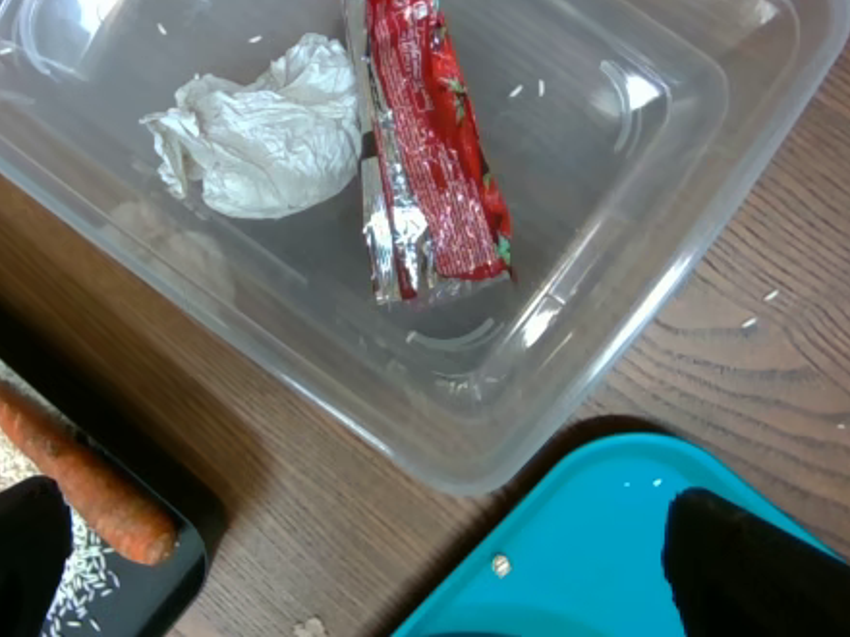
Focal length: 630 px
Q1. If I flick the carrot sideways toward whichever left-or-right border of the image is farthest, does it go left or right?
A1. right

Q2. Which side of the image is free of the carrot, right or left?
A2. right

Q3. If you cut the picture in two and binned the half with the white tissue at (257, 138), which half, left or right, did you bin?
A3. left

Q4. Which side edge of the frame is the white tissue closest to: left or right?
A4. left

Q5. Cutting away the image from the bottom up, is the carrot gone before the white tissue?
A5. yes

